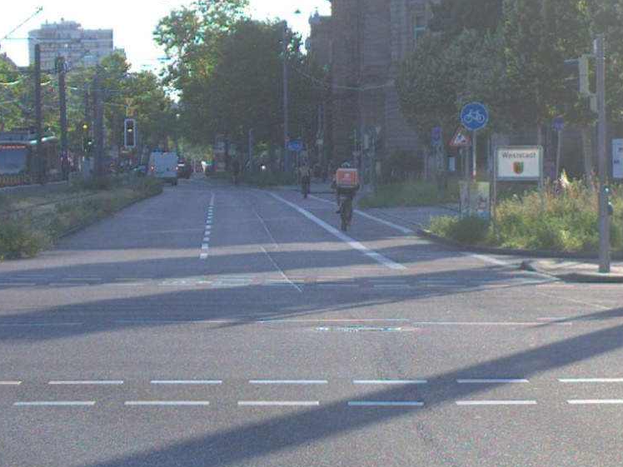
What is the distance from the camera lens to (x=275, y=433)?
1627 cm

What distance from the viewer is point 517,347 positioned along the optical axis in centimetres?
2371

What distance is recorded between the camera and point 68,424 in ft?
55.0

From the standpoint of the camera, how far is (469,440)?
15.9 m

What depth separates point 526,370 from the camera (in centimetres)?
2103

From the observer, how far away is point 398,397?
61.6 ft

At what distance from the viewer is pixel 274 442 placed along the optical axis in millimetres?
15861
